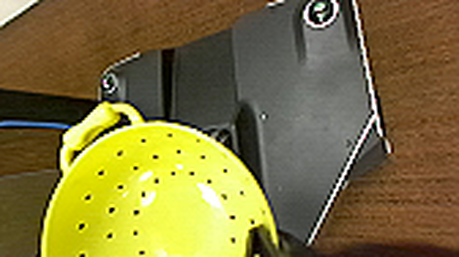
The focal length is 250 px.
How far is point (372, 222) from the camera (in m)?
0.61
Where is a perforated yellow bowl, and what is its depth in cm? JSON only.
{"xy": [159, 195], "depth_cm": 14.8}
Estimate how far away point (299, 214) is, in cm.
40.2
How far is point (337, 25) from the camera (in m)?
0.42
